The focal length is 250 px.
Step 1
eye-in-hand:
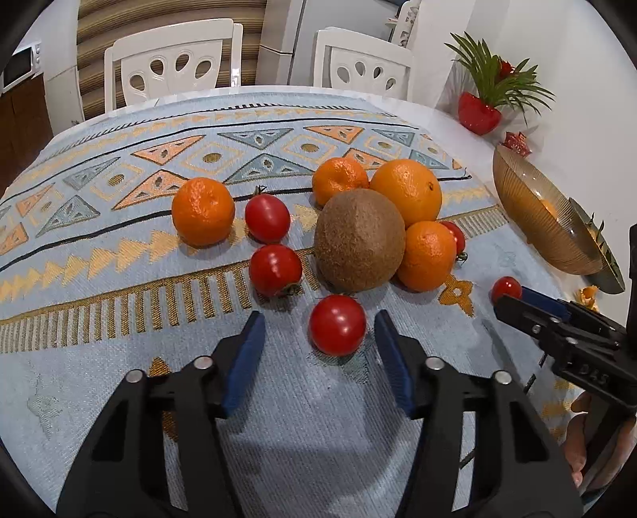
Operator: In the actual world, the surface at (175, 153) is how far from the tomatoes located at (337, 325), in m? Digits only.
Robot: 0.215
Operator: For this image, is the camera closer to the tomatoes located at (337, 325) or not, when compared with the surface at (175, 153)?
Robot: Yes
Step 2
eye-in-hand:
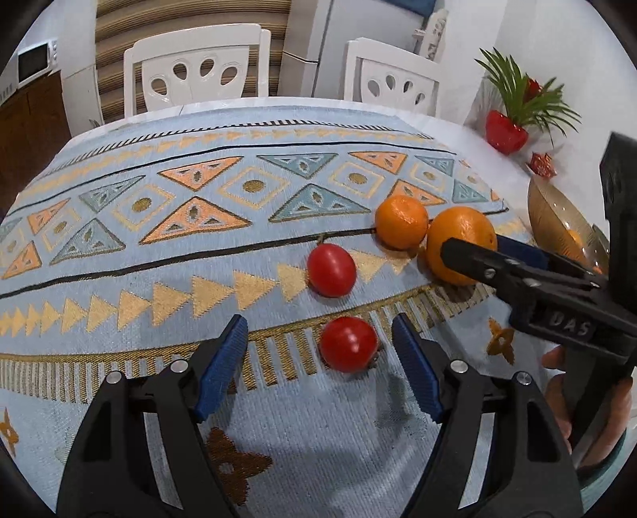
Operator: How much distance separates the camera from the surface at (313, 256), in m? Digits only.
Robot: 0.138
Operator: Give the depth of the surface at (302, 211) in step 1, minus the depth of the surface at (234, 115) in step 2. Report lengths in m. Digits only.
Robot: -0.124
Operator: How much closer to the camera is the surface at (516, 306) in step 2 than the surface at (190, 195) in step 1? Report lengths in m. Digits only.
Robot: 0.054
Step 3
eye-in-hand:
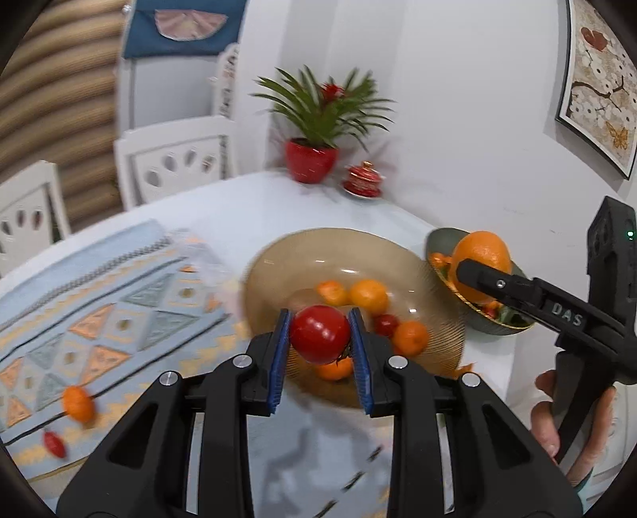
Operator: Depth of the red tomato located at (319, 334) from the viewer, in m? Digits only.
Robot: 0.102
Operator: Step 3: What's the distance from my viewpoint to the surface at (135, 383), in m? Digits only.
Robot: 0.180
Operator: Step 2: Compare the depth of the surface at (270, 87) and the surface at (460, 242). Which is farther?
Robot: surface at (270, 87)
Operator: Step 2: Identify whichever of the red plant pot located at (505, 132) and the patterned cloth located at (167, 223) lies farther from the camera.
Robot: red plant pot
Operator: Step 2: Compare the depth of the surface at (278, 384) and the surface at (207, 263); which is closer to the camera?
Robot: surface at (278, 384)
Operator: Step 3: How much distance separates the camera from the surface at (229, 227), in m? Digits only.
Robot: 0.447
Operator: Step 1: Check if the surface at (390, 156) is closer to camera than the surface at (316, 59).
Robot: Yes
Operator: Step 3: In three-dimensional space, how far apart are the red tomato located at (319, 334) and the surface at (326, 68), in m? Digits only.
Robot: 0.823
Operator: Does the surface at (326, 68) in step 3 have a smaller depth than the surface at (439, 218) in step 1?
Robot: No
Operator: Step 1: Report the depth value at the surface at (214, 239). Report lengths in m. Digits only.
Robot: 0.138
